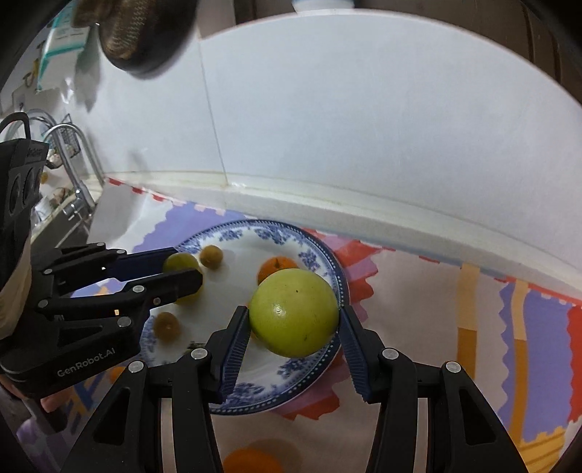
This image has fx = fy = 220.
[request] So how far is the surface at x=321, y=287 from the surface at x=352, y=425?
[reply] Roughly 117 millimeters.
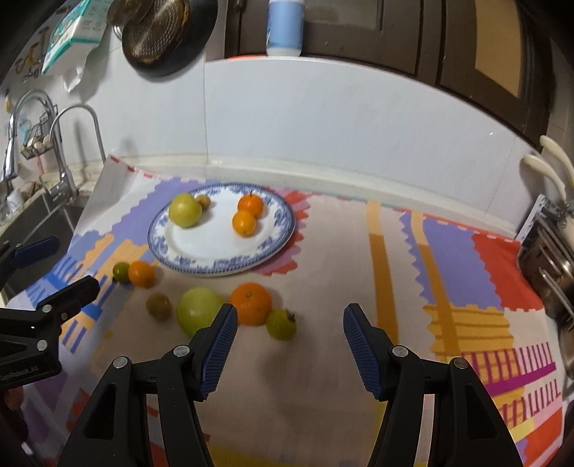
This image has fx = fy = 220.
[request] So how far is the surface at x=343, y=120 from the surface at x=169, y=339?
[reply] Roughly 376 millimeters.
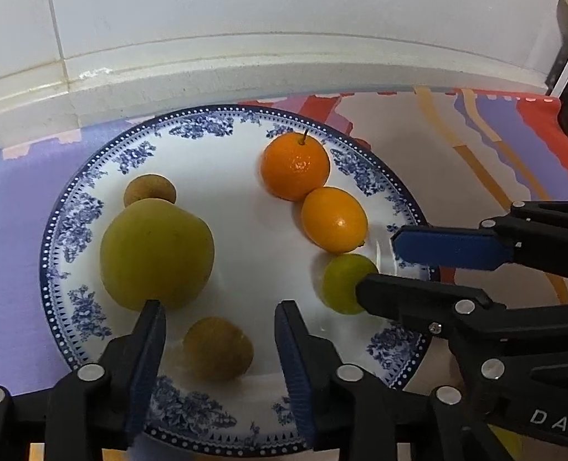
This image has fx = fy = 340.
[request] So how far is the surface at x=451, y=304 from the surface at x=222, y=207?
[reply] Roughly 133 millimeters.
